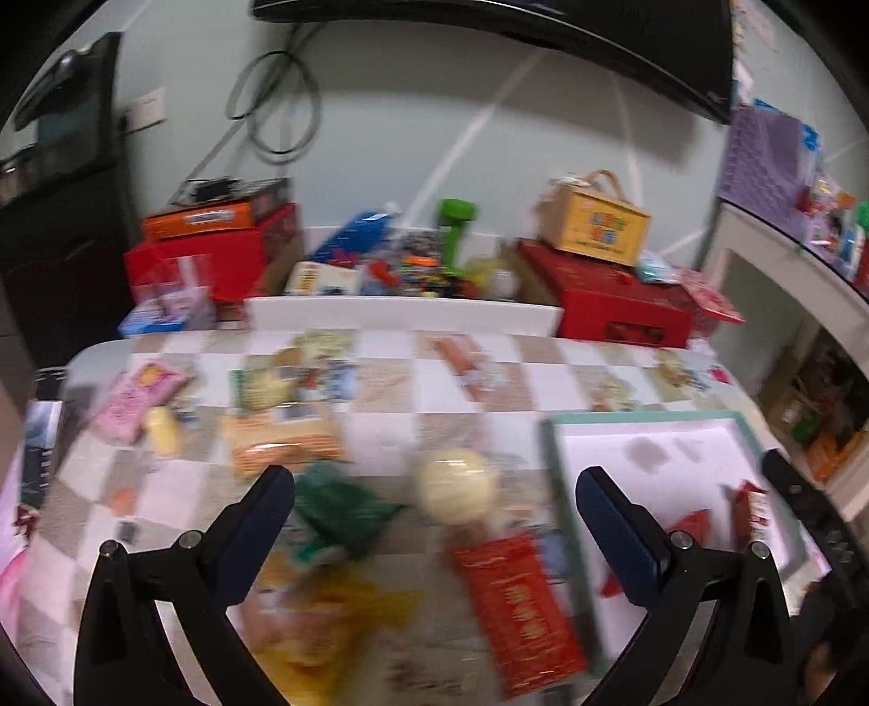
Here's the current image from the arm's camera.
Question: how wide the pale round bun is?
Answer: 59 mm.

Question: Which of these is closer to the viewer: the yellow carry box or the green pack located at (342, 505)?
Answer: The green pack.

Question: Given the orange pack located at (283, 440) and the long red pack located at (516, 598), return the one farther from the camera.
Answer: The orange pack.

